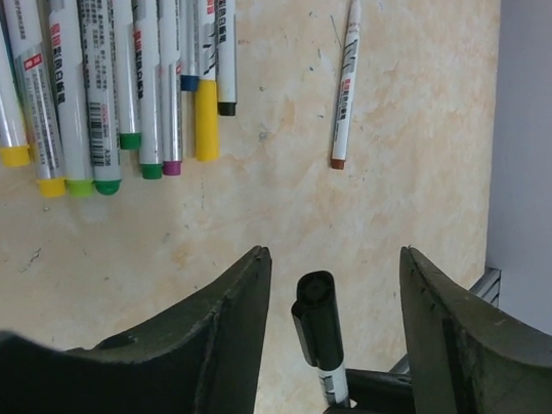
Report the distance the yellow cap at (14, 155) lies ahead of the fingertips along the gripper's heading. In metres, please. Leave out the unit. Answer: 0.037
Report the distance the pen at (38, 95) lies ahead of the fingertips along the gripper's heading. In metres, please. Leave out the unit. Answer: 0.056
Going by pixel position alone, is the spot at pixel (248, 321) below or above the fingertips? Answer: below
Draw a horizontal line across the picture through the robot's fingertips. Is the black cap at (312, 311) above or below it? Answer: below
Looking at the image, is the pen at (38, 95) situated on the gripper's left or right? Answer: left
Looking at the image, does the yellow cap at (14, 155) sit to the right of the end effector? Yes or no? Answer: no
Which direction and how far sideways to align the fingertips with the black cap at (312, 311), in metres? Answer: left: 0.006
